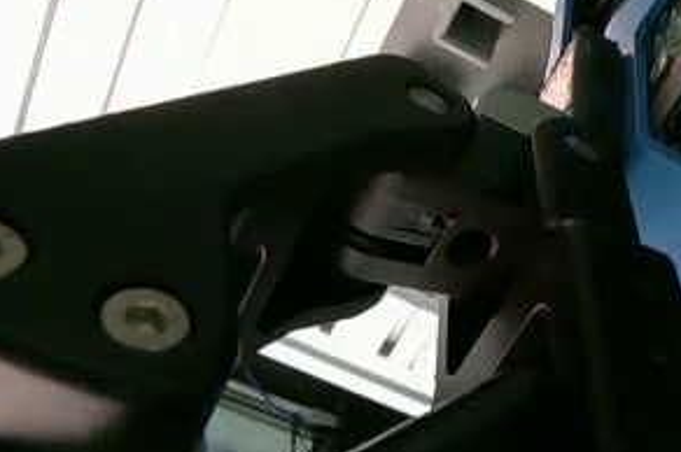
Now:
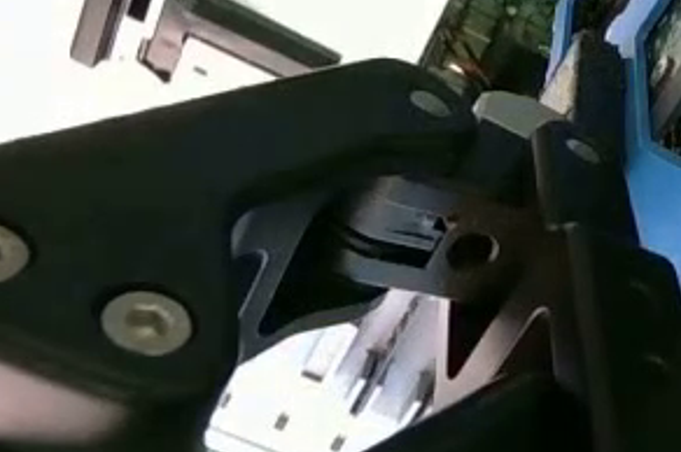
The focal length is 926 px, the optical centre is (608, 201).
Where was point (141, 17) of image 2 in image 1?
out of view
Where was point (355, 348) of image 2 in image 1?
hidden
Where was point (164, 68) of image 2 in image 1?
out of view
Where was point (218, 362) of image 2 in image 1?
on the gripper
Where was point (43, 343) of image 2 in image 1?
on the gripper
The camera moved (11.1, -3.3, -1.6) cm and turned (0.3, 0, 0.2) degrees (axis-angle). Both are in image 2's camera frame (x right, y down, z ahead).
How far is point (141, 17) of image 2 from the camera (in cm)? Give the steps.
Same point in image 1: out of view, so can't triangulate
Estimated depth ~ 29.7 cm
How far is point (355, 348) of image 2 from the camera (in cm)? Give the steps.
Same point in image 1: hidden, so can't triangulate
Estimated depth ~ 56.5 cm
